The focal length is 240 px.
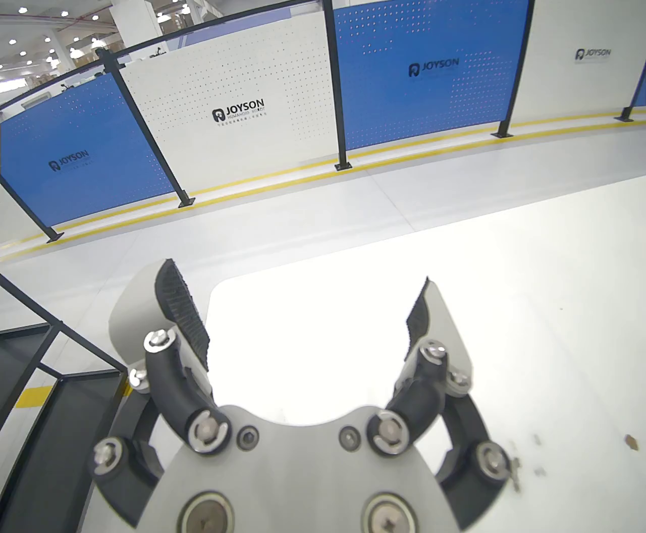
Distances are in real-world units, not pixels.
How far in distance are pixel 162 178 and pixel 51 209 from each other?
1.132 meters

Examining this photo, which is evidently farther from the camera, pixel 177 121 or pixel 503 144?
pixel 503 144

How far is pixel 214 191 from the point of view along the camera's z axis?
83.91 inches

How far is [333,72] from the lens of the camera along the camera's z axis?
5.341ft

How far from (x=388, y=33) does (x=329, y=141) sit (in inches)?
30.43

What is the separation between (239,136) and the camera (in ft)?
6.062

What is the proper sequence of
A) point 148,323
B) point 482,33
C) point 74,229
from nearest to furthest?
point 148,323, point 482,33, point 74,229

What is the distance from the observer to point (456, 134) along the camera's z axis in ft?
6.551

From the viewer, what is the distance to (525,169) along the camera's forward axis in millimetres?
1608

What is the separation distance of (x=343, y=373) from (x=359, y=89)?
2.052 metres

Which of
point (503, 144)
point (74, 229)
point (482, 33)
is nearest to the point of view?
point (482, 33)

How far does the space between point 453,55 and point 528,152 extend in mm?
922

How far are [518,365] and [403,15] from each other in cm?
214.6

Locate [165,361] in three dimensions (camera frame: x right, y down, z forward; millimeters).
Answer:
(-46, 30, 77)

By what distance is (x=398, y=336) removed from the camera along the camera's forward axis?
29.1cm

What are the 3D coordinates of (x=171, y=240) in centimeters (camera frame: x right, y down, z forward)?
(-101.0, -22.1, 180.5)

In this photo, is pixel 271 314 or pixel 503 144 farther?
pixel 503 144

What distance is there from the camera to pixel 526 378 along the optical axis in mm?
232

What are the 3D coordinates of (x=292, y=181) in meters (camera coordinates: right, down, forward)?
(-0.111, -0.738, 2.038)

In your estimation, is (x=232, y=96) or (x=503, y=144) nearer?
(x=232, y=96)

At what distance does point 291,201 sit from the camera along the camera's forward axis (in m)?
1.860

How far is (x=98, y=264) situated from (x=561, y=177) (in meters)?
3.371

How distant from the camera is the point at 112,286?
61.90 inches
